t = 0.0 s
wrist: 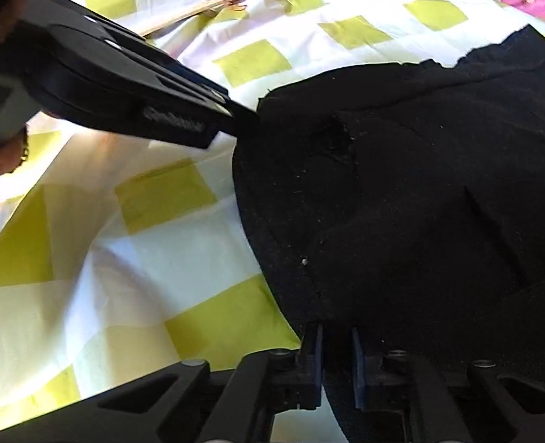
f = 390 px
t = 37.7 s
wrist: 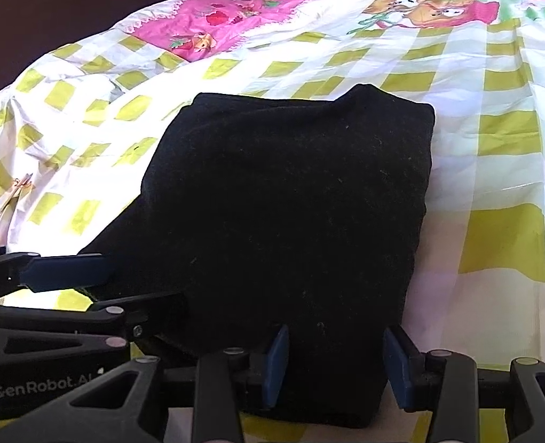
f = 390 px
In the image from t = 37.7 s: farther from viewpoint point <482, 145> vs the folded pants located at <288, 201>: point <482, 145>
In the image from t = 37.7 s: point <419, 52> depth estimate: 46.9 centimetres
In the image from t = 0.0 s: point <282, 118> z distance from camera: 22.0 centimetres
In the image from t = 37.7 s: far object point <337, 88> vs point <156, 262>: point <337, 88>
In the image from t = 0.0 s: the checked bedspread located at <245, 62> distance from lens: 33.7 centimetres
